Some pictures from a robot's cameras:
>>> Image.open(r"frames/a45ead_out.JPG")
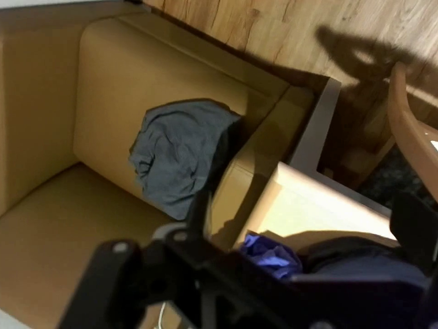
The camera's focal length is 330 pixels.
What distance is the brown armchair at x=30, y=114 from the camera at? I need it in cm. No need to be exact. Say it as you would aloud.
Ninety-five centimetres.
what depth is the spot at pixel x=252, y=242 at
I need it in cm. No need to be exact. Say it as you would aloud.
Sixty-one centimetres.
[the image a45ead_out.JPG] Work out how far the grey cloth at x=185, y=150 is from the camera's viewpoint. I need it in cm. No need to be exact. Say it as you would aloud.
Eighty-seven centimetres.
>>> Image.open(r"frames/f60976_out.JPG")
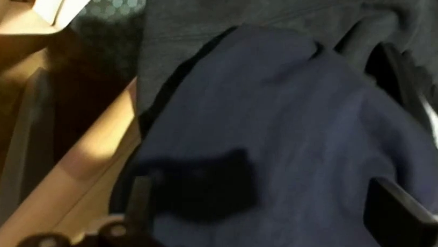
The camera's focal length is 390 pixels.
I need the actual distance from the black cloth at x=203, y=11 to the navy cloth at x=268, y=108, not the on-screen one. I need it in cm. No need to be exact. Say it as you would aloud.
Nine centimetres.
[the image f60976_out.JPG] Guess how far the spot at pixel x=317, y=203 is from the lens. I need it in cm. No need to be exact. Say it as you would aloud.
Twenty-seven centimetres.
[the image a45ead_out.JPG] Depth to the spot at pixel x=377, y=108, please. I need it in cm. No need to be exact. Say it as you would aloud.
One hundred eighteen centimetres.
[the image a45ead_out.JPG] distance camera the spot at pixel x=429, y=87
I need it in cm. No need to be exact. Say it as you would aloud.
One hundred nine centimetres.
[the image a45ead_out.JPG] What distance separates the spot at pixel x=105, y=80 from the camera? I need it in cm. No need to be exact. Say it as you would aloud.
Ninety-nine centimetres.
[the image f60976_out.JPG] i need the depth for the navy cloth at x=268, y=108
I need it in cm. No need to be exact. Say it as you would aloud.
Twenty-six centimetres.
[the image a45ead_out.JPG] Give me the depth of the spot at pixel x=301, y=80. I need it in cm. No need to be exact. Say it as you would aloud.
One hundred twenty-four centimetres.
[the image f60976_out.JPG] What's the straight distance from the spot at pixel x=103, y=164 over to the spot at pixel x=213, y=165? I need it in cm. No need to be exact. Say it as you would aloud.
Ten centimetres.
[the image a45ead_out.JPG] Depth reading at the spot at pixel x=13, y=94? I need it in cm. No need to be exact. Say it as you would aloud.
Eighty-six centimetres.
